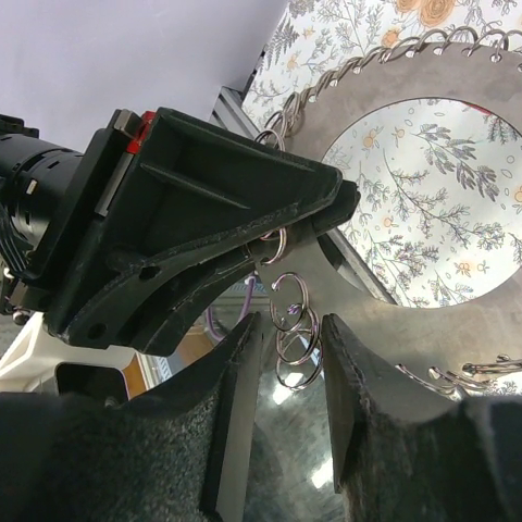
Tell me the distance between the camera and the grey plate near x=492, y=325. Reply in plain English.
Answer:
About 0.141 m.
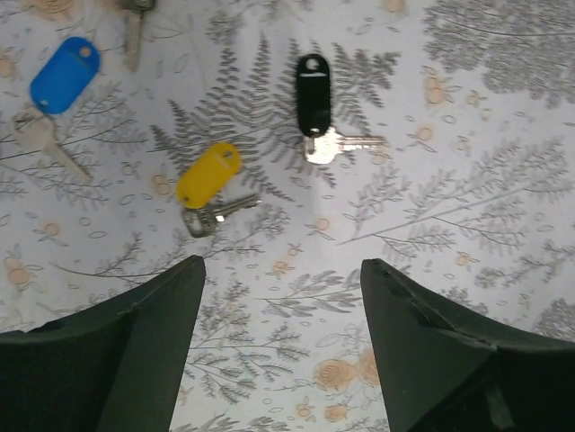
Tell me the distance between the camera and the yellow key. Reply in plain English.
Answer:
About 0.217 m.
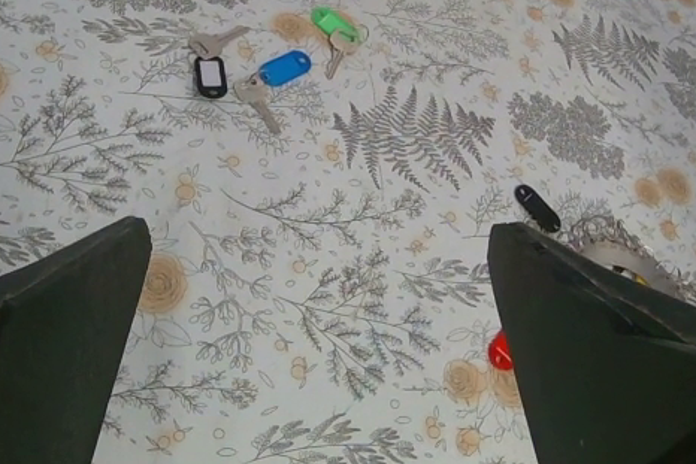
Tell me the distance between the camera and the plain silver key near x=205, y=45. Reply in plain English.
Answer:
About 0.453 m.
